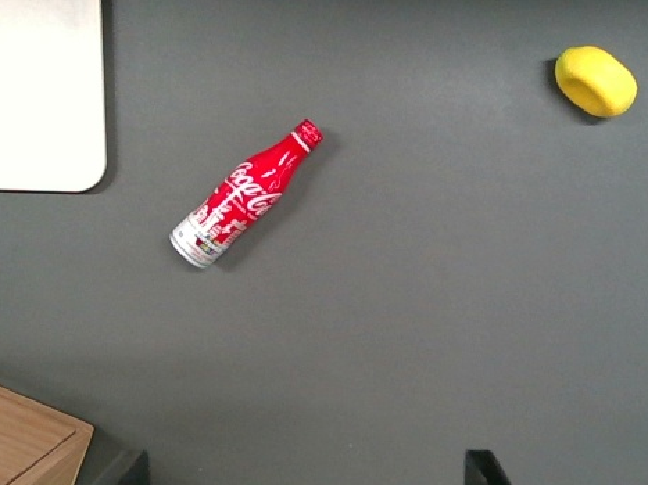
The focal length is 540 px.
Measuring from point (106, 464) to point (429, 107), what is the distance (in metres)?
0.555

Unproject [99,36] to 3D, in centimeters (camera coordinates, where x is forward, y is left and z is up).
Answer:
(58.2, 23.8, 21.8)

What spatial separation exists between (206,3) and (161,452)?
1.659 feet

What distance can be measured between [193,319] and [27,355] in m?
0.202

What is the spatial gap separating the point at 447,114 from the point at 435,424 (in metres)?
0.349

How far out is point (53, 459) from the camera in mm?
538

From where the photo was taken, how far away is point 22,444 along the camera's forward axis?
541mm

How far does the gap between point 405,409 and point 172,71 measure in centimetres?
45.4

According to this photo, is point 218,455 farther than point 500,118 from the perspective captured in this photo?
Yes

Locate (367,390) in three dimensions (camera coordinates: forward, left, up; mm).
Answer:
(604, -49, -170)

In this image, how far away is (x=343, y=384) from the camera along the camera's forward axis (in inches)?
23.79

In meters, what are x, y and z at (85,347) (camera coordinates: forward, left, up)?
(0.613, 0.275, -0.121)

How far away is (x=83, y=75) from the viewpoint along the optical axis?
23.07 inches

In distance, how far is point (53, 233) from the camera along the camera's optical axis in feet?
1.979

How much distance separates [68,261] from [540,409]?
1.849 feet

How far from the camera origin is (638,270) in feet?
1.906

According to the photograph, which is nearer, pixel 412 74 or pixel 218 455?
pixel 412 74

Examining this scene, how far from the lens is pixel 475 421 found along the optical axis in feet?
1.976

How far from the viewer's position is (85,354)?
613 millimetres

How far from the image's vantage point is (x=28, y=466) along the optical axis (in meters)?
0.515
